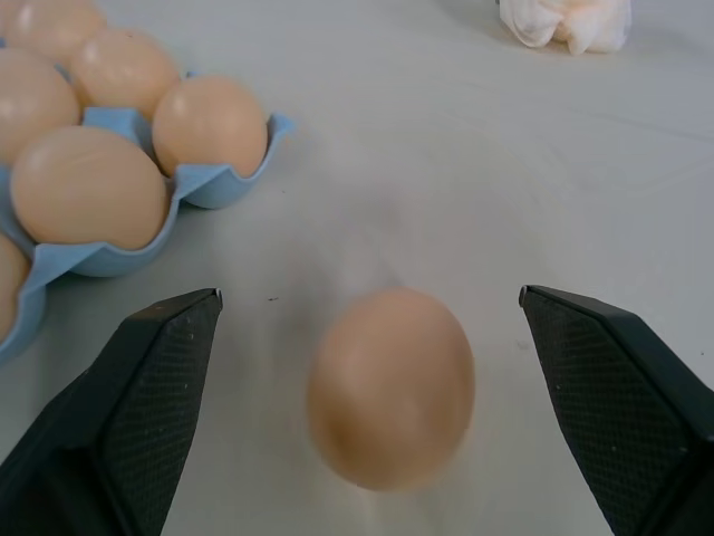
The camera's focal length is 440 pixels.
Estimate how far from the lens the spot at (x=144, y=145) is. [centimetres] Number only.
16.0
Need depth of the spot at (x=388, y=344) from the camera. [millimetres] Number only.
99
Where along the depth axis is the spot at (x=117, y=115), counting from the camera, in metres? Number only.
0.159
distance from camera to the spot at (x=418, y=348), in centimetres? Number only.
9.8
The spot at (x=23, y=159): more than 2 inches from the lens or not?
yes
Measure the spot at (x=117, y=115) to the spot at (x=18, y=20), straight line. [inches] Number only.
3.2
